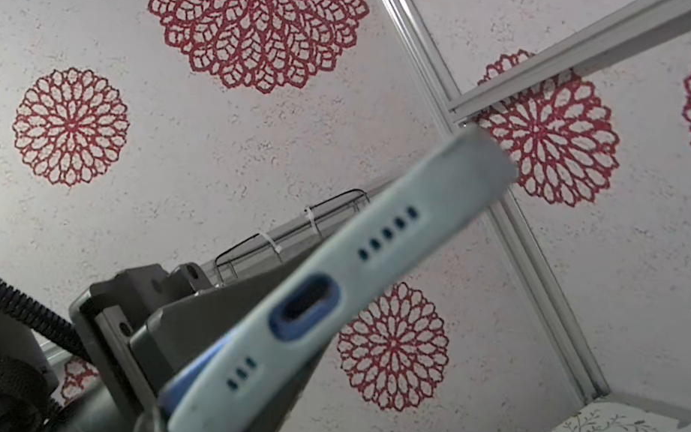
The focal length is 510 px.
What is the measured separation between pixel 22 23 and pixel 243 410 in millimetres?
792

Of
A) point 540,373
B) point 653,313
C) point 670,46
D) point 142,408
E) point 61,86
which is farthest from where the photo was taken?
point 540,373

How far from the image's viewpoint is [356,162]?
824 millimetres

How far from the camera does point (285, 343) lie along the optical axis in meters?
0.08

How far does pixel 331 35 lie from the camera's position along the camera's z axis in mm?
832

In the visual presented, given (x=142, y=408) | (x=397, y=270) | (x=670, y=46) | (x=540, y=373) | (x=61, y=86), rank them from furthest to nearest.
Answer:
(x=540, y=373)
(x=61, y=86)
(x=670, y=46)
(x=142, y=408)
(x=397, y=270)

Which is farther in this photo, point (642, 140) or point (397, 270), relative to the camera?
point (642, 140)

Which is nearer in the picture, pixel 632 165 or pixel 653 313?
pixel 632 165

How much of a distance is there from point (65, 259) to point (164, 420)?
0.67m

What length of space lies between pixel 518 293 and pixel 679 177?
0.977 ft

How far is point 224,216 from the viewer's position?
0.74m

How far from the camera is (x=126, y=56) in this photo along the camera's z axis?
0.70 m

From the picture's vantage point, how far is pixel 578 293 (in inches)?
33.72

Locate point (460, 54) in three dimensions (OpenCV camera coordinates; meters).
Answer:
(0.161, -0.233, 0.824)

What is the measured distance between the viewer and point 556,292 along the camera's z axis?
0.89 m

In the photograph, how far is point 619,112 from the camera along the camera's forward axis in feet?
2.22

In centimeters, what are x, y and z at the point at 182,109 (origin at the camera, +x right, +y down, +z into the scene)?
(-24.8, -15.2, 72.9)

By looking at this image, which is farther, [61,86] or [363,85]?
[363,85]

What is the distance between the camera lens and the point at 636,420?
0.77 m

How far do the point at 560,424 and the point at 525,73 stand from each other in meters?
0.44

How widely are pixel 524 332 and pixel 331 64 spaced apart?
1.587ft

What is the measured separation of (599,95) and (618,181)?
10.3 cm

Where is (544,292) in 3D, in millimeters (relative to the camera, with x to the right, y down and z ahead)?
(274, 99, 884)
